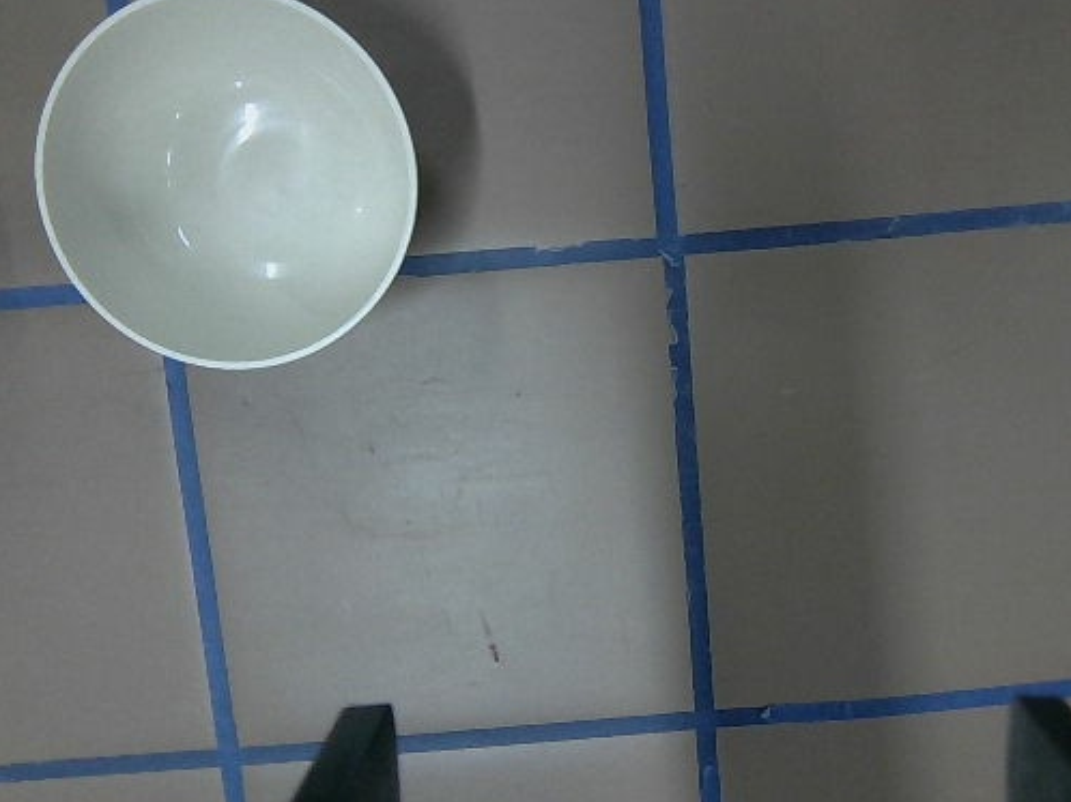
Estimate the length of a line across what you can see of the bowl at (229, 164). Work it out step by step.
Actual span ~ 15.2 cm
Opposite edges: (94, 307), (356, 45)
Span in pixels = sqrt((356 - 94)**2 + (307 - 45)**2) = 371 px
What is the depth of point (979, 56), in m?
0.456
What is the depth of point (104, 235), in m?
0.427
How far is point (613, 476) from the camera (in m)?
0.484
